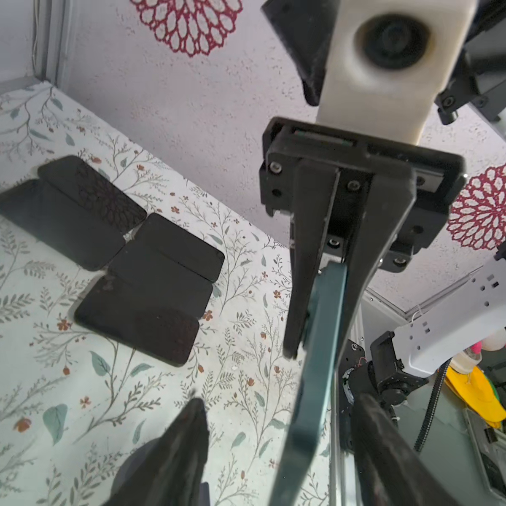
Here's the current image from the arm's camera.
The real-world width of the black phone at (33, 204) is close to 7 cm.
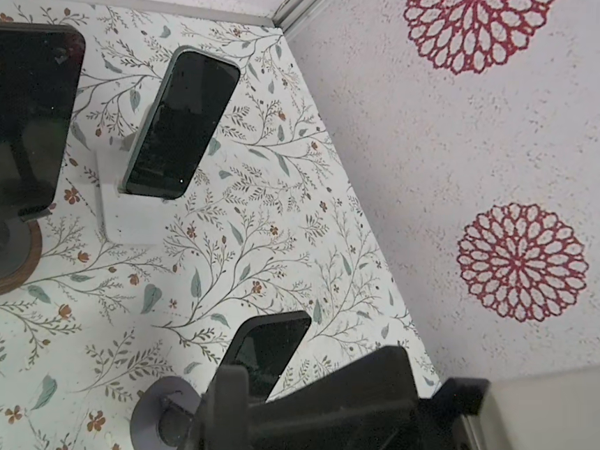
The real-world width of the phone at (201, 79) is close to 7 cm.
